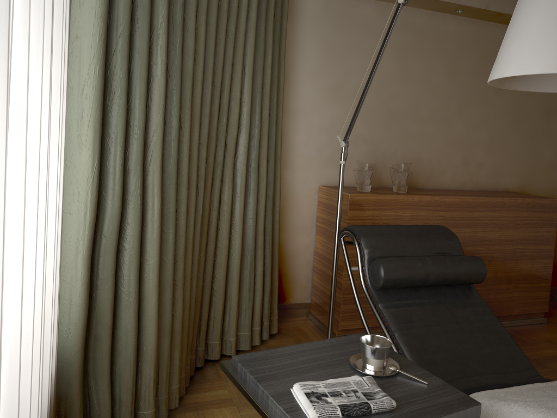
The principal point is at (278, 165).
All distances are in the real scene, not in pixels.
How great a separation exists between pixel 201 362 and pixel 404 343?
1.07 m

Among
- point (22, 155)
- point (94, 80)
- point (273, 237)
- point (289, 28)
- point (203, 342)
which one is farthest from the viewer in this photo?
point (289, 28)

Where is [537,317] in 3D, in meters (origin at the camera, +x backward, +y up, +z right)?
(-3.43, -1.08, 1.85)

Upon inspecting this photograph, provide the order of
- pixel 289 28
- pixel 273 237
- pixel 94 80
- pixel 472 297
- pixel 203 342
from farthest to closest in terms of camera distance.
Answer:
pixel 289 28, pixel 273 237, pixel 203 342, pixel 472 297, pixel 94 80

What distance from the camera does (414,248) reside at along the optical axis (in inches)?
89.0

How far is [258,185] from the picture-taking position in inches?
105

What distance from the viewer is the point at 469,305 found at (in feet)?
7.07

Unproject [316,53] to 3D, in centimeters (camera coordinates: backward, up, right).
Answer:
(-314, 73, 25)

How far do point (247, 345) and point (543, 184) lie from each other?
278cm

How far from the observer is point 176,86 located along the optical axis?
188 centimetres

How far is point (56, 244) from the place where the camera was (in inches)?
49.4

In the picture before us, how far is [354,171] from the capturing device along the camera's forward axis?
2978 mm

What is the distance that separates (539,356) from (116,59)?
2.86 meters

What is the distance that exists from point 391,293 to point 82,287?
1262 mm

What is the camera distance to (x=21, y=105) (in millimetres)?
711

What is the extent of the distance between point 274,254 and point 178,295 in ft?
3.07

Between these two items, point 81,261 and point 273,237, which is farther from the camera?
point 273,237

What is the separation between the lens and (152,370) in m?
1.84

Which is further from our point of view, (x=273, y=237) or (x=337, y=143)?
(x=337, y=143)

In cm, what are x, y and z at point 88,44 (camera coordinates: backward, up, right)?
(-151, 38, -60)

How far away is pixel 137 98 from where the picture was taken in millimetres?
1698

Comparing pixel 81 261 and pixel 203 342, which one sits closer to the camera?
pixel 81 261

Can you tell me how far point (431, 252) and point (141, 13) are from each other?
1.64 m
